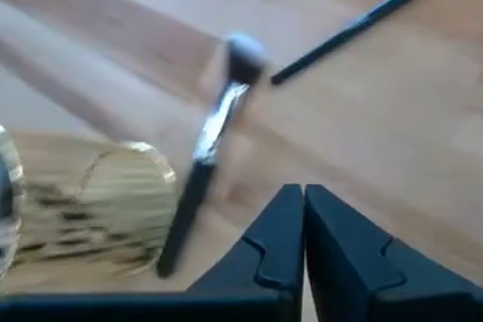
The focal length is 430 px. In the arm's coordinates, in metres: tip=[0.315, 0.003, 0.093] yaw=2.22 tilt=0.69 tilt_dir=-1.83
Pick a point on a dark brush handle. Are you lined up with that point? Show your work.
Dark brush handle: pixel (202, 172)
Spot straight below the gripper: (394, 200)
Error right in the image ≈ -0.098 m
Error up in the image ≈ 0.014 m
Image right, in the arm's axes = (cos(yaw), sin(yaw)) = (cos(2.22), sin(2.22)) = (-0.605, 0.797)
Image up, in the arm's axes = (-sin(yaw), cos(yaw)) = (-0.797, -0.605)
Move = error right × image right + error up × image up = -0.098 × (-0.605, 0.797) + 0.014 × (-0.797, -0.605) = (0.048, -0.087) m
New position = tip + move = (0.315, 0.003) + (0.048, -0.087) = (0.363, -0.084) m
Distance to move = √(0.048² + (-0.087)²) = 0.099 m
Lined up (within 0.02 m)? 0.099 ≥ 0.02, so no
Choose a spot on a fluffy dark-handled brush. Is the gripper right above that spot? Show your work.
Fluffy dark-handled brush: pixel (247, 54)
Spot straight below the gripper: (394, 200)
Error right in the image ≈ -0.073 m
Error up in the image ≈ 0.078 m
Image right, in the arm's axes = (cos(yaw), sin(yaw)) = (cos(2.22), sin(2.22)) = (-0.605, 0.797)
Image up, in the arm's axes = (-sin(yaw), cos(yaw)) = (-0.797, -0.605)
Move = error right × image right + error up × image up = -0.073 × (-0.605, 0.797) + 0.078 × (-0.797, -0.605) = (-0.018, -0.105) m
New position = tip + move = (0.315, 0.003) + (-0.018, -0.105) = (0.297, -0.102) m
Distance to move = √((-0.018)² + (-0.105)²) = 0.107 m
Lined up (within 0.02 m)? 0.107 ≥ 0.02, so no
